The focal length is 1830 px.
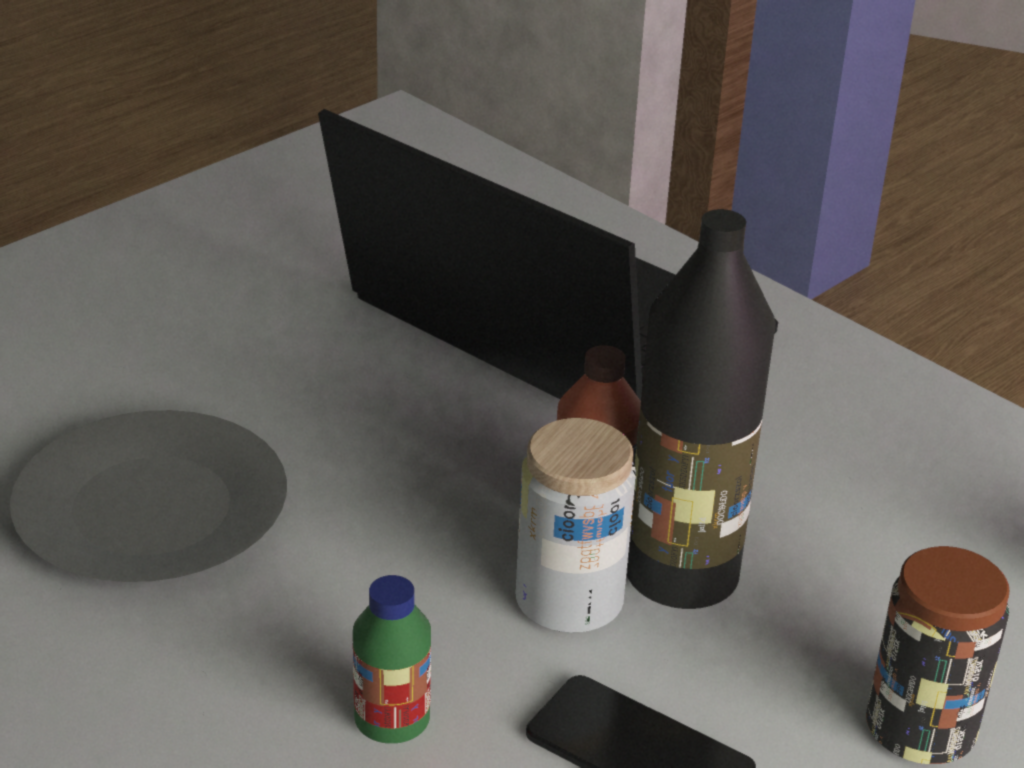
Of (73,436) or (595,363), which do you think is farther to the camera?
(73,436)

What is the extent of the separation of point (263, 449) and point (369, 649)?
1.057ft

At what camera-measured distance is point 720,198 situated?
2871 millimetres

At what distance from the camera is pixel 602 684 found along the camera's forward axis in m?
1.296

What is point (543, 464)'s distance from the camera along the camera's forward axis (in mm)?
1277

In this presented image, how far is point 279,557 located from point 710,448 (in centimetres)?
35.0

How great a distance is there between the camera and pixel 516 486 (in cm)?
148.7

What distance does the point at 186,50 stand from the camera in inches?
156.66

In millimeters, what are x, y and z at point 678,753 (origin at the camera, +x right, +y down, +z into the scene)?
(113, 251, 1245)

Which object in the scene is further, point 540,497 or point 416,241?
point 416,241

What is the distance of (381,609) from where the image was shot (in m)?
1.199

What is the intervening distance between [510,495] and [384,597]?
29.3 centimetres

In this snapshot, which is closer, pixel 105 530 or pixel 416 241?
pixel 105 530

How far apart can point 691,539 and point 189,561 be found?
37.6 centimetres

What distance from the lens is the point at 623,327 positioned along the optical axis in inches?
57.60

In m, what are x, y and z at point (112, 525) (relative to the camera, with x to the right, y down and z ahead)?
(-0.310, 0.110, 1.423)

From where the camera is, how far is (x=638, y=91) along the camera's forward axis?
250.2 centimetres
